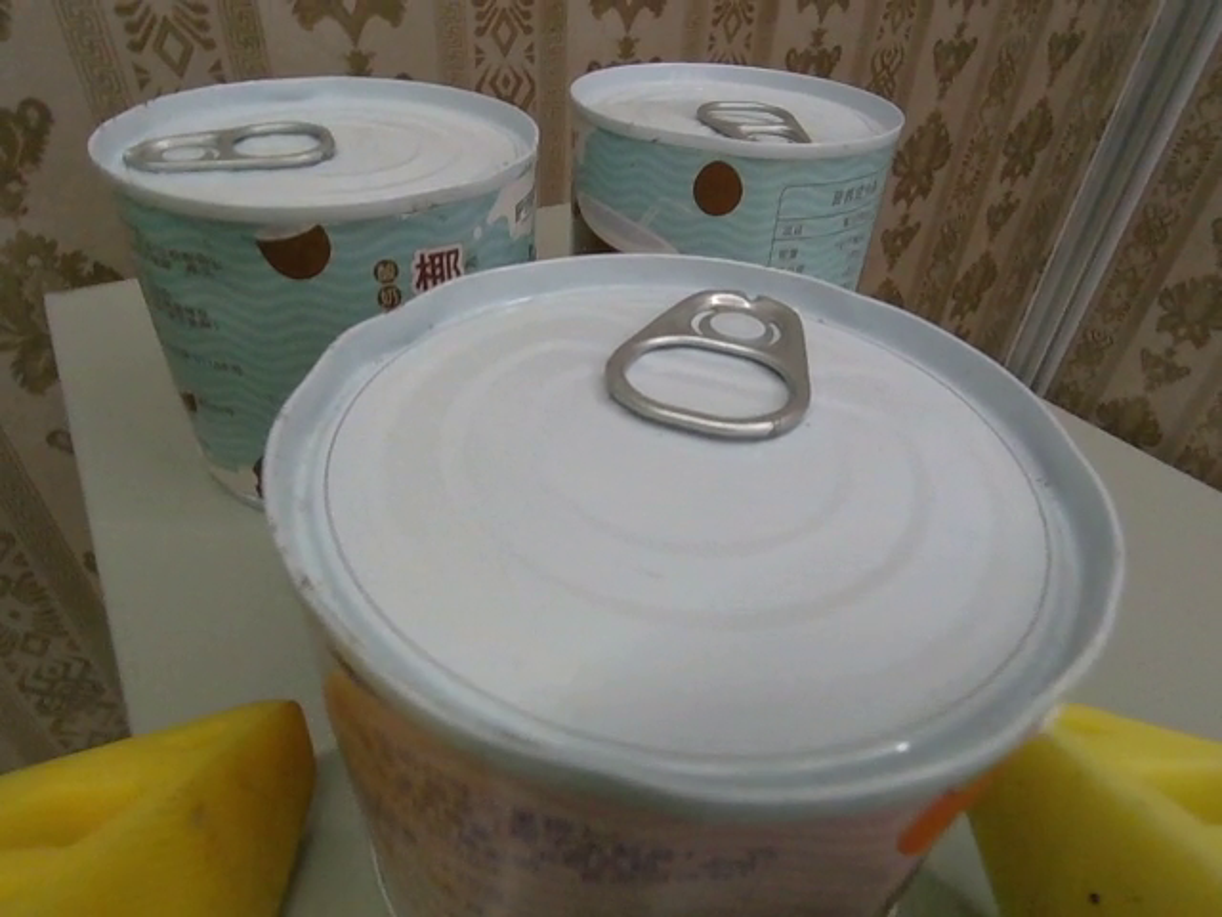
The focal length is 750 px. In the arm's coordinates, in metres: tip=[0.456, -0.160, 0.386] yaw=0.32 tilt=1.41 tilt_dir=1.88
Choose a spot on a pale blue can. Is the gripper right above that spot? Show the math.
Pale blue can: at (308, 268)
Going straight down, the gripper lands at: (631, 731)
Gap right in the picture ≈ -0.050 m
Gap up in the picture ≈ 0.049 m
Picture right, in the arm's axes = (cos(yaw), sin(yaw)) = (cos(0.32), sin(0.32)) = (0.949, 0.315)
Picture up, in the arm's axes = (-sin(yaw), cos(yaw)) = (-0.315, 0.949)
Move = gap right · picture right + gap up · picture up = -0.050 · (0.949, 0.315) + 0.049 · (-0.315, 0.949) = (-0.063, 0.031) m
New position = tip + move = (0.456, -0.160) + (-0.063, 0.031) = (0.393, -0.129) m
Length of the move = √((-0.063)² + 0.031²) = 0.070 m
Lined up (within 0.02 m)? 0.070 ≥ 0.02, so no
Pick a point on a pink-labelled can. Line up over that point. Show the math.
Pink-labelled can: at (688, 554)
Going straight down, the gripper lands at: (631, 731)
Gap right in the picture ≈ 0.003 m
Gap up in the picture ≈ -0.010 m (measured parallel to the ground, though from here the point appears above the landing spot)
Picture right, in the arm's axes = (cos(yaw), sin(yaw)) = (cos(0.32), sin(0.32)) = (0.949, 0.315)
Picture up, in the arm's axes = (-sin(yaw), cos(yaw)) = (-0.315, 0.949)
Move = gap right · picture right + gap up · picture up = 0.003 · (0.949, 0.315) + (-0.010) · (-0.315, 0.949) = (0.006, -0.009) m
New position = tip + move = (0.456, -0.160) + (0.006, -0.009) = (0.462, -0.169) m
Length of the move = √(0.006² + (-0.009)²) = 0.011 m
Lined up before moving (within 0.02 m)? 0.011 < 0.02, so yes
